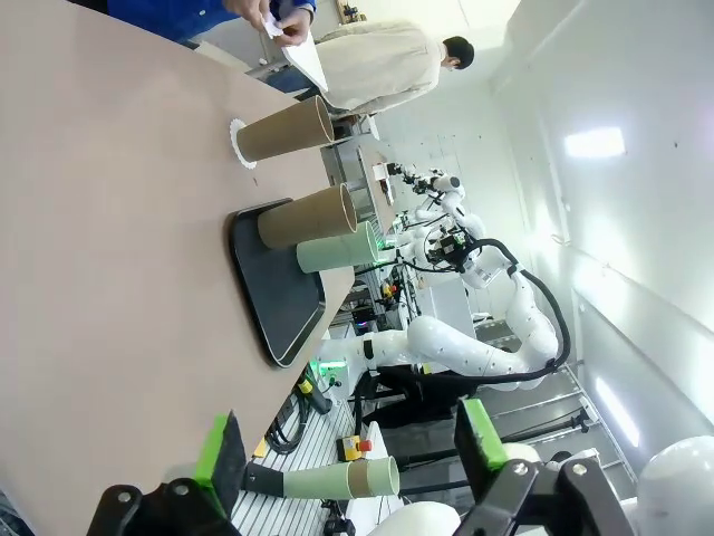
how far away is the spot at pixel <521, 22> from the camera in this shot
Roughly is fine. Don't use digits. One hundred thirty-eight inches
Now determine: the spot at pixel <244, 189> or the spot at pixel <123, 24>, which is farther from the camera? The spot at pixel <244, 189>
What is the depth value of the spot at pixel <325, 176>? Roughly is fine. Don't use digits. Forty-eight inches
